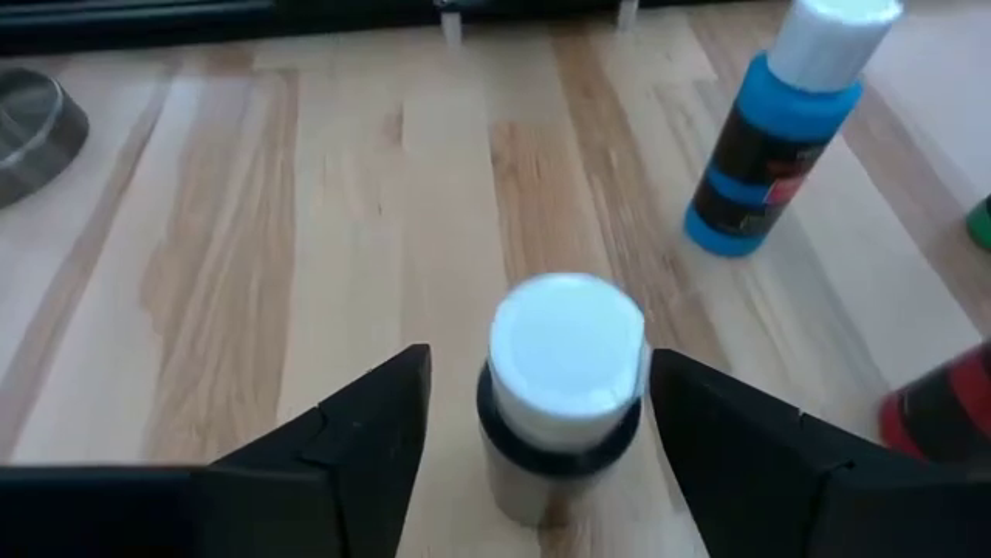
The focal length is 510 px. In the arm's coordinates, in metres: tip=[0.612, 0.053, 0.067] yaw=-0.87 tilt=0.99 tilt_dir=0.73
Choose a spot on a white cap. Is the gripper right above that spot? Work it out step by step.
White cap: at (569, 354)
Going straight down, the gripper lands at: (545, 367)
Error right in the image ≈ 0.003 m
Error up in the image ≈ -0.010 m (measured in the arm's xy plane; from this camera angle, the point appears above the landing spot)
Image right, in the arm's axes = (cos(yaw), sin(yaw)) = (cos(-0.87), sin(-0.87)) = (0.645, -0.764)
Image up, in the arm's axes = (-sin(yaw), cos(yaw)) = (0.764, 0.645)
Move = error right × image right + error up × image up = 0.003 × (0.645, -0.764) + (-0.010) × (0.764, 0.645) = (-0.006, -0.009) m
Goal = tip + move = (0.612, 0.053) + (-0.006, -0.009) = (0.606, 0.044) m
Length of the move = √((-0.006)² + (-0.009)²) = 0.011 m
Lined up (within 0.02 m)? 0.011 < 0.02, so yes
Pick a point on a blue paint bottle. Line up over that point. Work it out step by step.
Blue paint bottle: at (799, 90)
Going straight down, the gripper lands at: (545, 367)
Error right in the image ≈ 0.082 m
Error up in the image ≈ 0.086 m
Image right, in the arm's axes = (cos(yaw), sin(yaw)) = (cos(-0.87), sin(-0.87)) = (0.645, -0.764)
Image up, in the arm's axes = (-sin(yaw), cos(yaw)) = (0.764, 0.645)
Move = error right × image right + error up × image up = 0.082 × (0.645, -0.764) + 0.086 × (0.764, 0.645) = (0.119, -0.007) m
Goal = tip + move = (0.612, 0.053) + (0.119, -0.007) = (0.731, 0.046) m
Length of the move = √(0.119² + (-0.007)²) = 0.119 m
Lined up to begin with (within 0.02 m)? 0.119 ≥ 0.02, so no
